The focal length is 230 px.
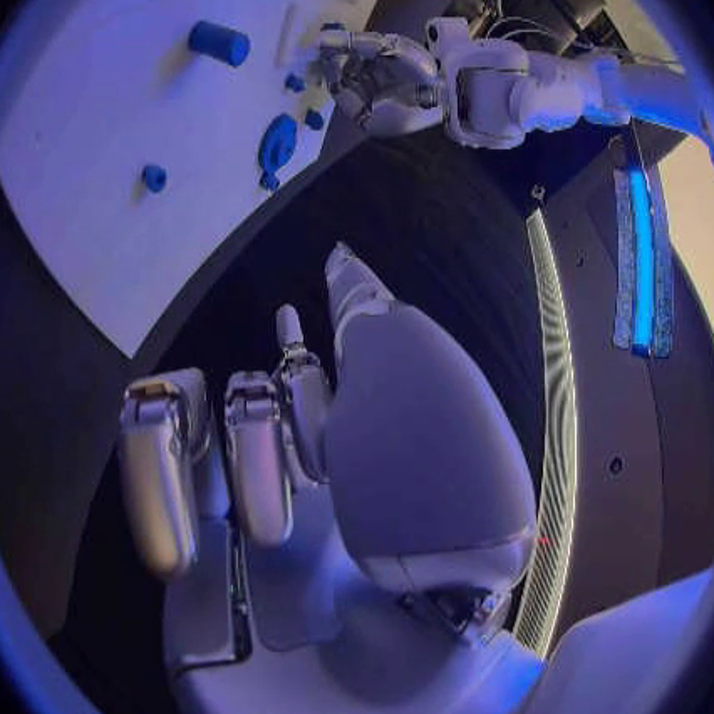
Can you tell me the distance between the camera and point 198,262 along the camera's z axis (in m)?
0.21

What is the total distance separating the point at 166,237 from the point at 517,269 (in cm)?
197.0

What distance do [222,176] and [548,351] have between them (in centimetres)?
184.9

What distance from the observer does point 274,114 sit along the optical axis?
17.7 centimetres

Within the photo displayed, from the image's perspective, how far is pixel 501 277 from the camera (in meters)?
1.29

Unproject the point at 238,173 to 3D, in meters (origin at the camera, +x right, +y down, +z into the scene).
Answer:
(-0.126, -0.157, 0.190)

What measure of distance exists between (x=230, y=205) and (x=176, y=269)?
8.5cm

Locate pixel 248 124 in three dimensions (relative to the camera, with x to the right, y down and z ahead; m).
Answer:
(-0.103, -0.177, 0.155)

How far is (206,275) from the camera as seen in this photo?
0.837 ft

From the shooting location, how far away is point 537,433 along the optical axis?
1038mm

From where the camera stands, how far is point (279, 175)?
0.27 meters

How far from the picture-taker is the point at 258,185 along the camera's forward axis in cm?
24.0

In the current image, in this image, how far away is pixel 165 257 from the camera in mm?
152

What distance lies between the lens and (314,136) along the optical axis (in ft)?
0.94

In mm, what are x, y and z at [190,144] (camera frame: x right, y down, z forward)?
(-123, -125, 109)

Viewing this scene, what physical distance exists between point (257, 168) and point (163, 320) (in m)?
0.18
